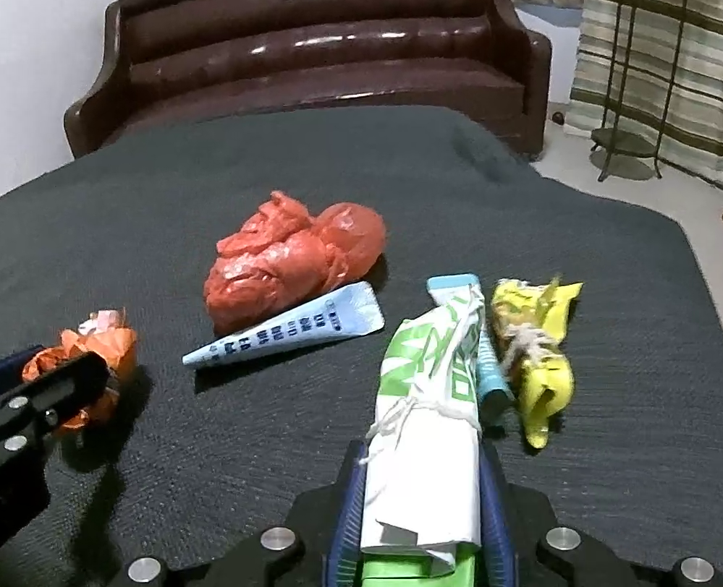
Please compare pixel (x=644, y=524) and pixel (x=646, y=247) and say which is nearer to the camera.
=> I'd say pixel (x=644, y=524).
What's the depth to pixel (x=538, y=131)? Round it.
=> Roughly 152 cm.
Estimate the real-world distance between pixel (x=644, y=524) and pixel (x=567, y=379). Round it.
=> Best guess: 6 cm.
